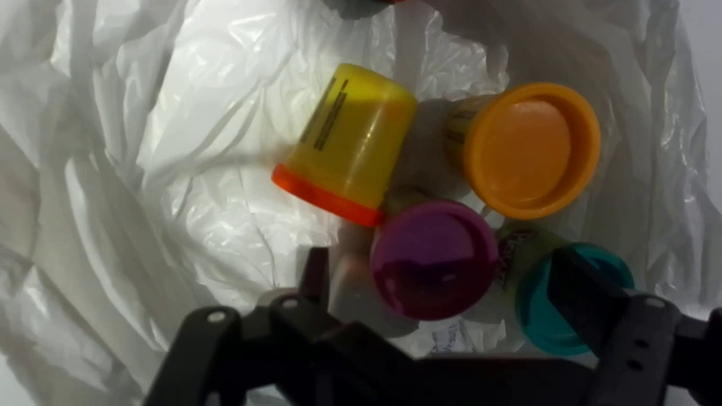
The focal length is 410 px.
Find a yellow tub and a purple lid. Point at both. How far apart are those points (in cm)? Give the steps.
Yellow tub: at (361, 136), depth ≈ 16.2 cm
Purple lid: at (434, 242), depth ≈ 16.5 cm
Offset in the image plane ≈ 5.1 cm
Depth offset = 16.5 - 16.2 = 0.3 cm
Total distance = sqrt(offset in the image plane^2 + depth offset^2) = sqrt(5.1^2 + 0.3^2) = 5.1 cm
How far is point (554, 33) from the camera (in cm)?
17.4
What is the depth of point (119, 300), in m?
0.155
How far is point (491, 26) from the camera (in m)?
0.189
